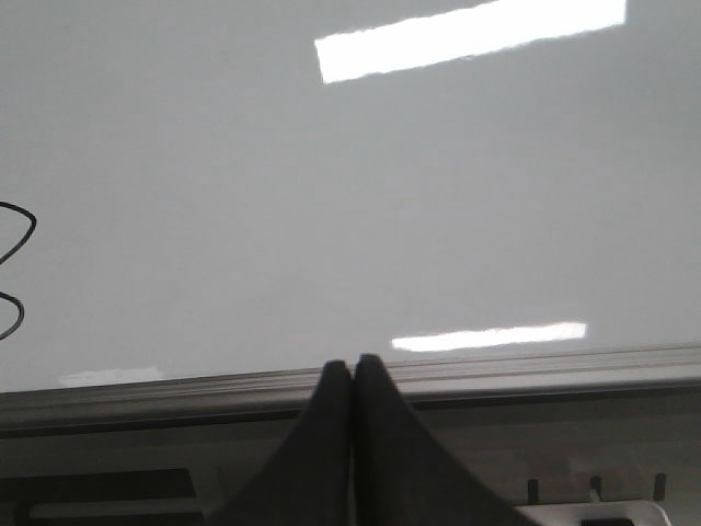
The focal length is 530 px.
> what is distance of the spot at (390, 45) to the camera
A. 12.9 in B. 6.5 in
A
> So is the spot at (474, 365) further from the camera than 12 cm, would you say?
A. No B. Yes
B
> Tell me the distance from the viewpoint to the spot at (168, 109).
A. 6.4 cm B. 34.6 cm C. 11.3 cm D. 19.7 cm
B
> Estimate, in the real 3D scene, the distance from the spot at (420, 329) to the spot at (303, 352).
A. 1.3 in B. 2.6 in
B
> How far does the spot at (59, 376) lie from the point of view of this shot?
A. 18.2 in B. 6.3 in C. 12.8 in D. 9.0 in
C
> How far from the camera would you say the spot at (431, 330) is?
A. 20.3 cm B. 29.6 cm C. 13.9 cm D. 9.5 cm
B
